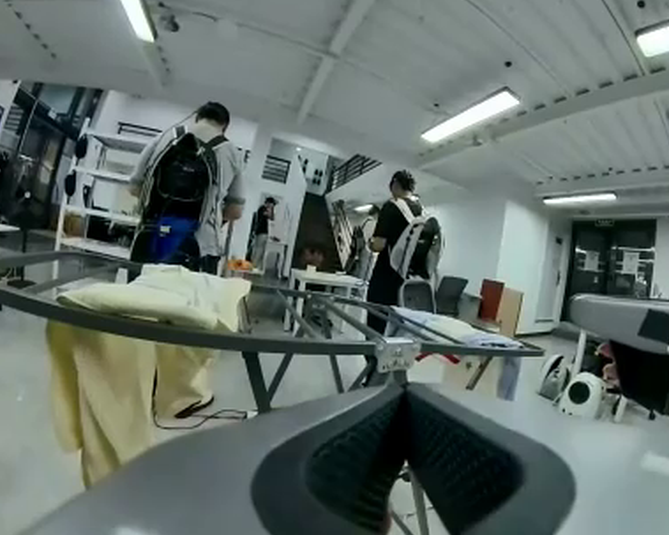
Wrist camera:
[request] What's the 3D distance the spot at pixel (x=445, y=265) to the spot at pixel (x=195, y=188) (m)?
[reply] 4.717
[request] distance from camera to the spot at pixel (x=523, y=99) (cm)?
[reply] 193.7
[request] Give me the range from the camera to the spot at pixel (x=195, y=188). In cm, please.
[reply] 119.7
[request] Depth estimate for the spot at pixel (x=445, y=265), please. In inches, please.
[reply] 194.9
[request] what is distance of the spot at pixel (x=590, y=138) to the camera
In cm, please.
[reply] 199.7
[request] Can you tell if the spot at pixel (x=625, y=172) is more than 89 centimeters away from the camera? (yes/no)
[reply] yes
